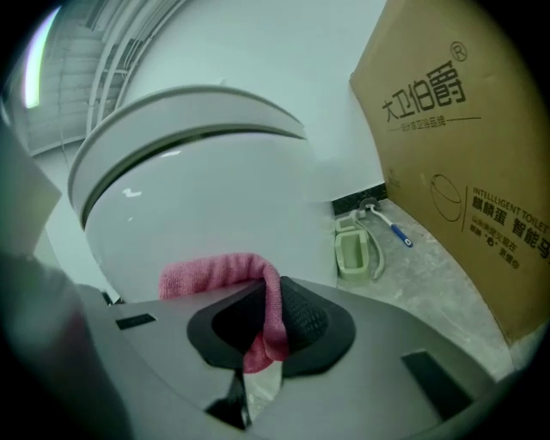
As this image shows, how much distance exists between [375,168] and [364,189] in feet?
0.431

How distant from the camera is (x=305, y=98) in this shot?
20.08 inches

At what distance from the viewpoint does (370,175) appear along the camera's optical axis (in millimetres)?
591

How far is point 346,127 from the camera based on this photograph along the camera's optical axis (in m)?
0.524

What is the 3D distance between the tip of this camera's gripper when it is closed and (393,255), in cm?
45.3

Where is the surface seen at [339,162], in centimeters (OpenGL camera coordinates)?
(33.6, 27.7, -61.4)

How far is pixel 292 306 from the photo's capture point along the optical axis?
8.4cm

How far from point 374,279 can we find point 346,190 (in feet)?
1.645

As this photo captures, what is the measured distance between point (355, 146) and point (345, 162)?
0.098 metres

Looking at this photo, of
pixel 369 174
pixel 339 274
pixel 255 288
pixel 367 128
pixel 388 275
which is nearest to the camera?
pixel 255 288

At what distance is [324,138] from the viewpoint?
582mm

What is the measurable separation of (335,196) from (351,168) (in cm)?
17.7

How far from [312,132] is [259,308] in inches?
28.74

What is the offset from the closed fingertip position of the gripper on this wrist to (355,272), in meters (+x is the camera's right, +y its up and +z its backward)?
(0.239, -0.112, -0.216)

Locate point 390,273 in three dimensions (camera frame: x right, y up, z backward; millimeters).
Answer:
(336, -169, -285)

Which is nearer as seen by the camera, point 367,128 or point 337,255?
point 337,255

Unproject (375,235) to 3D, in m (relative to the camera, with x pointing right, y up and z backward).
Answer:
(0.403, -0.078, -0.445)

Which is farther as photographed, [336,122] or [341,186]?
[341,186]

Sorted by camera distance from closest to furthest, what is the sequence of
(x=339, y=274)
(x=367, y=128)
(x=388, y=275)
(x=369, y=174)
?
(x=388, y=275), (x=339, y=274), (x=367, y=128), (x=369, y=174)

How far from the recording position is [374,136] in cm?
48.2

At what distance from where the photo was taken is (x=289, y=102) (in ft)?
1.772

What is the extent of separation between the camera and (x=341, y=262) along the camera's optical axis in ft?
1.172

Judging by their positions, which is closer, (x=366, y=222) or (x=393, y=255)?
(x=393, y=255)

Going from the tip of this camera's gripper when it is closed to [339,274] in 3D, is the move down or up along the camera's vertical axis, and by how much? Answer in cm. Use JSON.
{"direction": "down", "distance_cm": 13.8}

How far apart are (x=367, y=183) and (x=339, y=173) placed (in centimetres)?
16.8

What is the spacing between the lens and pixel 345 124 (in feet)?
1.701
